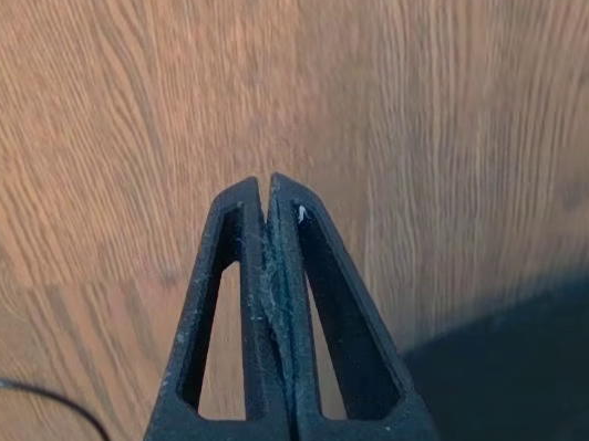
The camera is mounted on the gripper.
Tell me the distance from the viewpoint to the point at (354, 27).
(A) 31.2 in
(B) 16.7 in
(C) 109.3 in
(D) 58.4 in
(B)
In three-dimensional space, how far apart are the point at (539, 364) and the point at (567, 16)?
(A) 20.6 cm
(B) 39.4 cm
(A)
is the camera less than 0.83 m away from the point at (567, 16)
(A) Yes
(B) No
(A)
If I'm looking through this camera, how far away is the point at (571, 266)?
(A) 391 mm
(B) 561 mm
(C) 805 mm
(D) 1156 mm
(B)
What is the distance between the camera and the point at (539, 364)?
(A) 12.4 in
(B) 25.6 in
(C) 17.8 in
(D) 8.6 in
(C)
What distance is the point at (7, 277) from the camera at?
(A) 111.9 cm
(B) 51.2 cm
(B)
